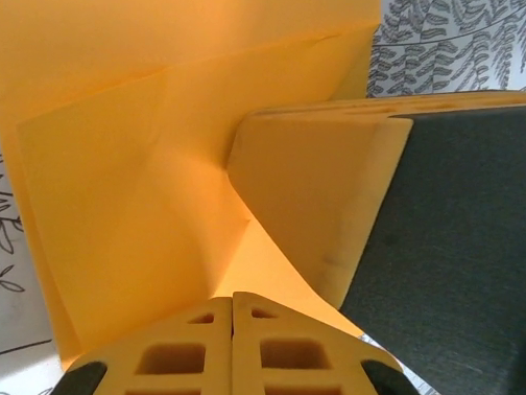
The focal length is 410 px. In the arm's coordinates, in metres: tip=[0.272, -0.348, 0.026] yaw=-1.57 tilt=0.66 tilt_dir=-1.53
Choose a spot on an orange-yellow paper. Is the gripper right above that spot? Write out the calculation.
Orange-yellow paper: at (84, 2)
Where the gripper would land: (196, 281)
Gap right in the picture ≈ -0.018 m
Gap up in the picture ≈ 0.067 m
Picture right, in the arm's axes = (cos(yaw), sin(yaw)) = (cos(-1.57), sin(-1.57)) = (0.001, -1.000)
Picture up, in the arm's axes = (-sin(yaw), cos(yaw)) = (1.000, 0.001)
Move = gap right × picture right + gap up × picture up = -0.018 × (0.001, -1.000) + 0.067 × (1.000, 0.001) = (0.067, 0.018) m
Goal = tip + move = (0.272, -0.348) + (0.067, 0.018) = (0.339, -0.330) m
Distance to move = √(0.067² + 0.018²) = 0.069 m
Lined up (within 0.02 m)? 0.069 ≥ 0.02, so no
